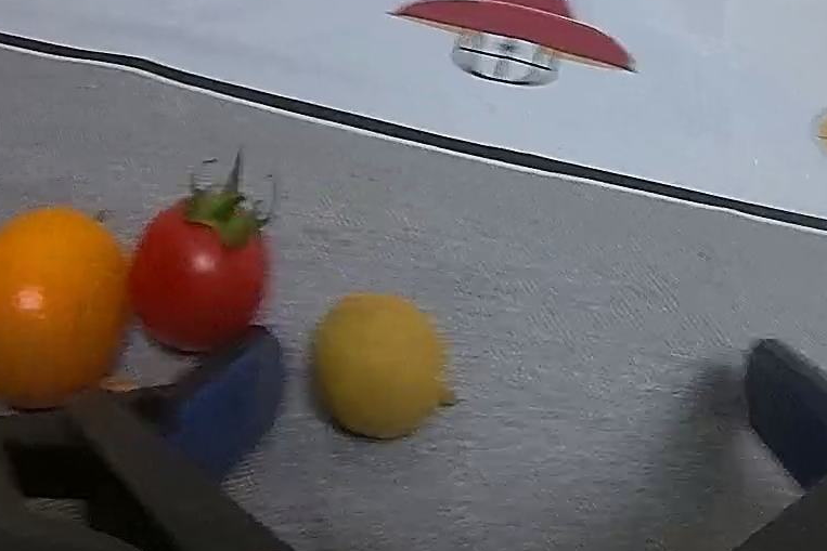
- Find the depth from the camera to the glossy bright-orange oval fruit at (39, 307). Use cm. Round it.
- 13 centimeters
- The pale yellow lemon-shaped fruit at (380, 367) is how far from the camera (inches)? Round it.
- 5 inches
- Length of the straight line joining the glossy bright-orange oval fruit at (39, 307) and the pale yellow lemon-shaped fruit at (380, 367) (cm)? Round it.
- 6 centimeters
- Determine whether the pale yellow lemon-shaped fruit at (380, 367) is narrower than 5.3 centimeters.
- yes
